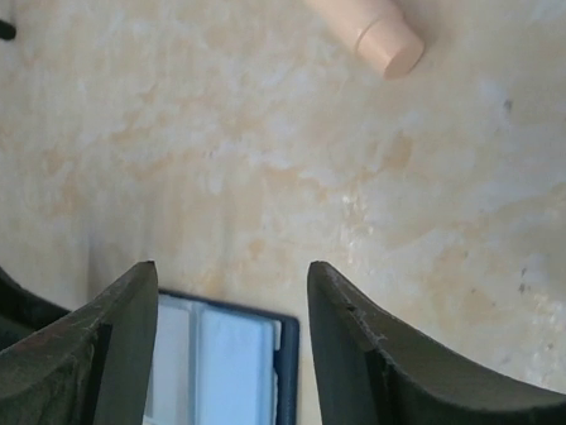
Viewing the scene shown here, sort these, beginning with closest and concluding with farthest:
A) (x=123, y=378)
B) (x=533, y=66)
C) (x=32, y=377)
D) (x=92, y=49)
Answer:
(x=32, y=377) < (x=123, y=378) < (x=533, y=66) < (x=92, y=49)

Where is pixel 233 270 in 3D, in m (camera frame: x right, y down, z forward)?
(-0.034, 0.038, 0.365)

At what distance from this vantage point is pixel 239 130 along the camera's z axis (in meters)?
0.36

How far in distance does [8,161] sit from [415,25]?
45.6 cm

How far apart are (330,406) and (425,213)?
0.19 metres

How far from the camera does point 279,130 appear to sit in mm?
337

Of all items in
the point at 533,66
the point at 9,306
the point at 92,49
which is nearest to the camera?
the point at 533,66

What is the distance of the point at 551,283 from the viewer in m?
0.25

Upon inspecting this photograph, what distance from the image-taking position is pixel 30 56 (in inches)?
20.72

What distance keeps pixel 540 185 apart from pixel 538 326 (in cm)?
6.3

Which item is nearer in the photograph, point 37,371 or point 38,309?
point 37,371

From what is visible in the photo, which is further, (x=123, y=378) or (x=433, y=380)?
(x=123, y=378)

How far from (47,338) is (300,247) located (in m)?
0.24

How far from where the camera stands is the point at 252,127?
1.154 ft

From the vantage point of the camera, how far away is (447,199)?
0.902 feet

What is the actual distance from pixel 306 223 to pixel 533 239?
12.4 cm

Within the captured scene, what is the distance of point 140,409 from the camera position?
0.12 m

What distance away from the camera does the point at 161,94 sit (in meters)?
0.41

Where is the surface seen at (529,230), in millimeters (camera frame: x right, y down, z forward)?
(110, 8, 253)

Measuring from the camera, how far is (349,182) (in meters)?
0.31

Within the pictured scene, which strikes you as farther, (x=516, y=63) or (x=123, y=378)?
(x=516, y=63)

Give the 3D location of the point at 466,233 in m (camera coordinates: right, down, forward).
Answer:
(0.088, 0.010, 0.270)

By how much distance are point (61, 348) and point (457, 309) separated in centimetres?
22.5
